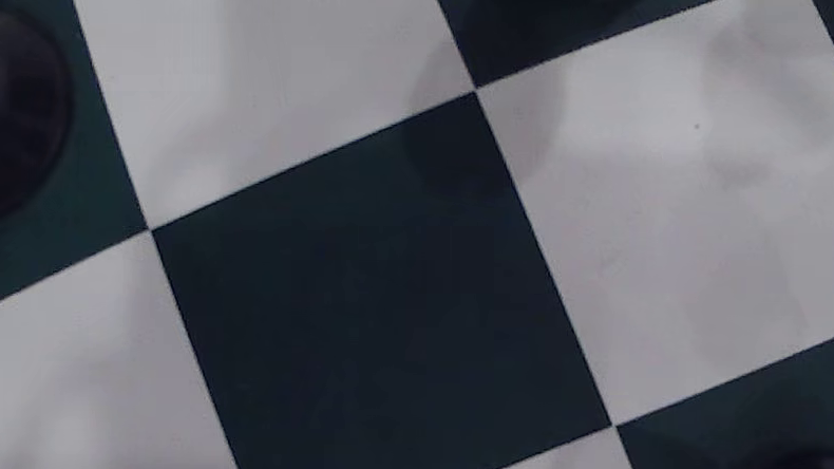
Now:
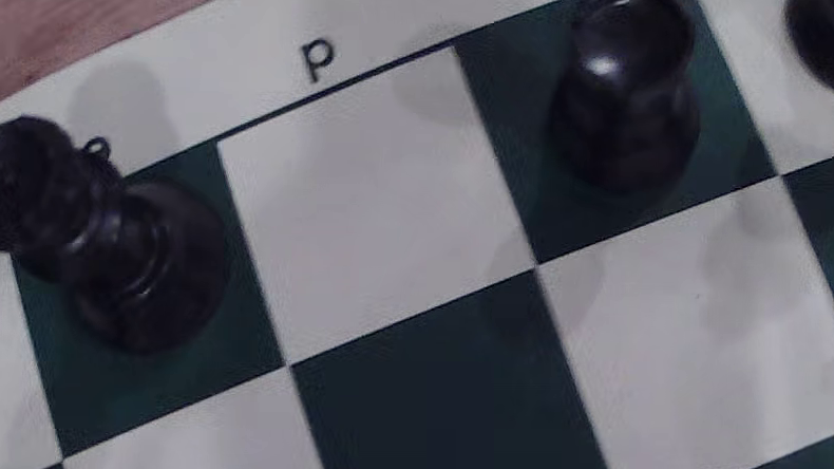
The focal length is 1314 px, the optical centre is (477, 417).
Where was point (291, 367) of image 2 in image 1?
[154, 231]
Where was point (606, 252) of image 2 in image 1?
[570, 70]
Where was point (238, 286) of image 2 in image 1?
[86, 131]
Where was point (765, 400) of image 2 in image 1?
[795, 267]
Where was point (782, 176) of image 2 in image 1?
out of view
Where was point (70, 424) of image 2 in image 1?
out of view
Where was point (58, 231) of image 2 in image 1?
out of view
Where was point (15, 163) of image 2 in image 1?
out of view
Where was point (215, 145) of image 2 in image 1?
out of view
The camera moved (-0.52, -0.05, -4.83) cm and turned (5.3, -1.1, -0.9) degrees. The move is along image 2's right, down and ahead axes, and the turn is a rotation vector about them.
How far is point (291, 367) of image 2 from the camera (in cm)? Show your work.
Same point in image 1: (154, 231)
Lens distortion: too large to triangulate
Estimated depth ≈ 18.4 cm
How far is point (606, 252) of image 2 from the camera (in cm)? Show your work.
Same point in image 1: (570, 70)
Lens distortion: too large to triangulate
Estimated depth ≈ 18.1 cm
